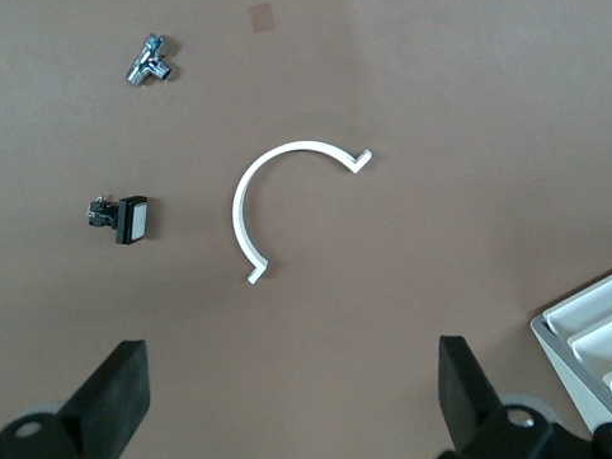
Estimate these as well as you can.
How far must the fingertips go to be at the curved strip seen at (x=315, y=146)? Something like 40 cm.
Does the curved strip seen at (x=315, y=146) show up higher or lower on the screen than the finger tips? The curved strip seen at (x=315, y=146) is higher in the image.
